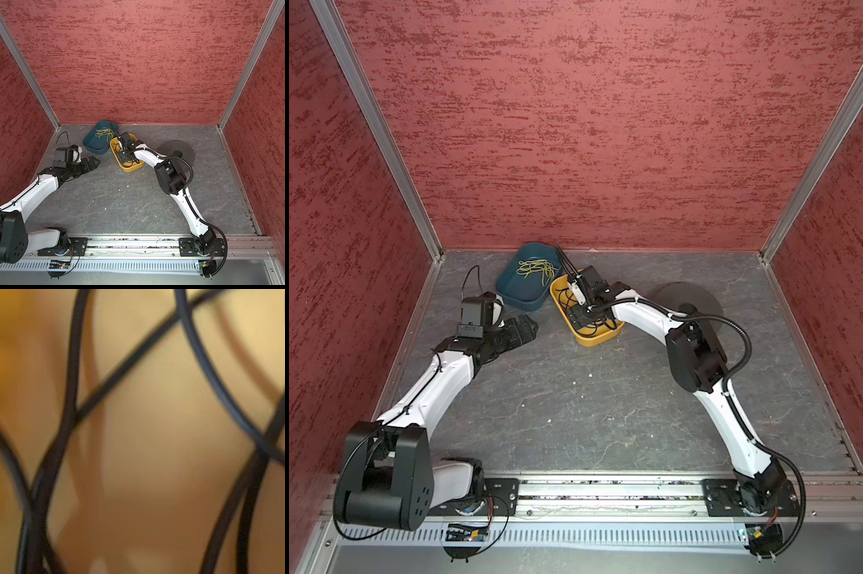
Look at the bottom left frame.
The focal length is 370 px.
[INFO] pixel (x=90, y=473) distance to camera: 4.3in
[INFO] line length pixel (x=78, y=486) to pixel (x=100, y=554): 0.7in
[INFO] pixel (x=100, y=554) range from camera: 4.3in
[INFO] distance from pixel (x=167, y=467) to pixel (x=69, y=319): 1.9in
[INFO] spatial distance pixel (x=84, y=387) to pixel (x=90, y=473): 0.9in
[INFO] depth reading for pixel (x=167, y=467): 4.1in
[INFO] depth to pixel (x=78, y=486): 4.3in
